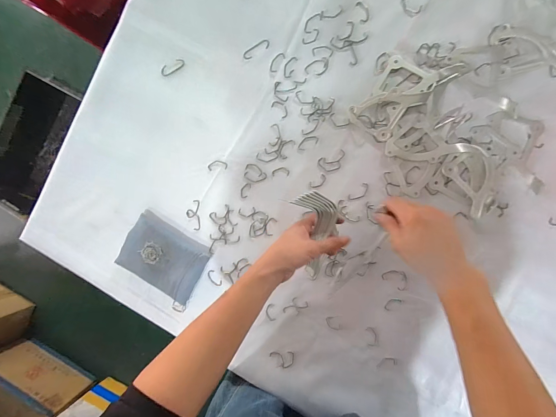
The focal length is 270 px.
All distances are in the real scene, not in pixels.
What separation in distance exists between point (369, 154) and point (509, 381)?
1.207ft

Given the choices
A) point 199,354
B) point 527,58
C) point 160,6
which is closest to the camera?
point 199,354

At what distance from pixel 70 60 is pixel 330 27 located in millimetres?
1448

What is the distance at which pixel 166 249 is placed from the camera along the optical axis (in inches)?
20.94

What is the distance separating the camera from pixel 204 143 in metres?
0.551

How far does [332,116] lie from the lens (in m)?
0.513

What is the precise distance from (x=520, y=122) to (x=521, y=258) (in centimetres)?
23.6

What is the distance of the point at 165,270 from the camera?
534mm

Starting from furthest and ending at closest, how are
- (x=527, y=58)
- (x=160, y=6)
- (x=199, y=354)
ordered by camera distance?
(x=160, y=6) > (x=527, y=58) > (x=199, y=354)

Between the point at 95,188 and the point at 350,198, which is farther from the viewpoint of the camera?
the point at 95,188

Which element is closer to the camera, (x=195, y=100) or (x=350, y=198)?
(x=350, y=198)

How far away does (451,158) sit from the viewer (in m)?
0.478

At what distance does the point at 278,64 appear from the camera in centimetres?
52.5

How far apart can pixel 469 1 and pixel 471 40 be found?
0.067 meters

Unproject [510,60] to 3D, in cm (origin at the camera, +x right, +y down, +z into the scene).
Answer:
(39.6, -25.1, 46.5)

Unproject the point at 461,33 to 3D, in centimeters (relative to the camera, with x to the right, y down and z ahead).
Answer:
(32.2, -30.7, 48.1)

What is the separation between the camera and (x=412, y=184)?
1.605ft

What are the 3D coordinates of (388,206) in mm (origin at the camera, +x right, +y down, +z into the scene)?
(143, -2, 351)

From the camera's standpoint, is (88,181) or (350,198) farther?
(88,181)

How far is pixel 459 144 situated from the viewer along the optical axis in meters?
0.472

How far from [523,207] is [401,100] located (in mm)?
282

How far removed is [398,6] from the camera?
0.495m

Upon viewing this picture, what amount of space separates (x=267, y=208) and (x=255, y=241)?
6.9cm
